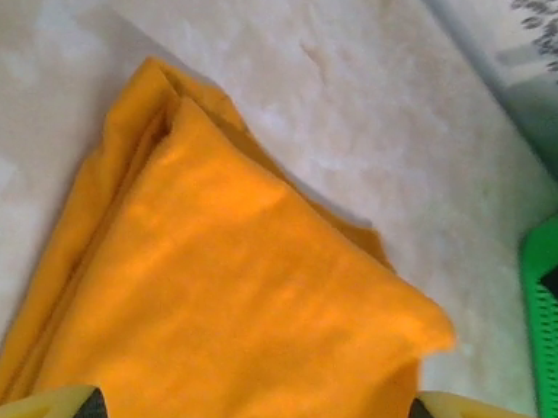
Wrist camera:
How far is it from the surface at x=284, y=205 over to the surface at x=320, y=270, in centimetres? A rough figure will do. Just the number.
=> 3
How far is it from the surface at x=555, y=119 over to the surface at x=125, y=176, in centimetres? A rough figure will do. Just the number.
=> 49
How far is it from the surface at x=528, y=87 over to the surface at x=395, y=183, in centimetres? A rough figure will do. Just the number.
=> 24
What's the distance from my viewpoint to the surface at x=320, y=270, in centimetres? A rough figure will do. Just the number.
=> 26
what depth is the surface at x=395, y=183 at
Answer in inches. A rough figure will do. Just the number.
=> 15
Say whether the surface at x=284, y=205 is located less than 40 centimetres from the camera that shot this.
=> yes
